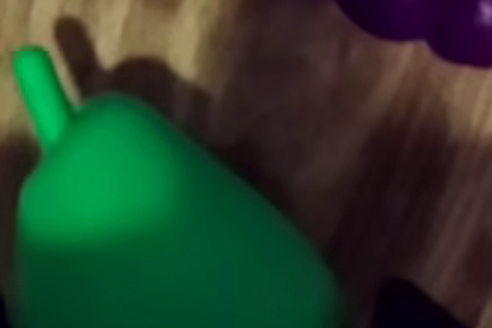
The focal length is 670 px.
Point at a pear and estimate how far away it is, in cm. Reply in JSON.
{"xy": [164, 296], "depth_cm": 10.2}
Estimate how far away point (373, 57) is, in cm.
14.1
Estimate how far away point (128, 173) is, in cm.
10.7
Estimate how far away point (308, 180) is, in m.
0.15
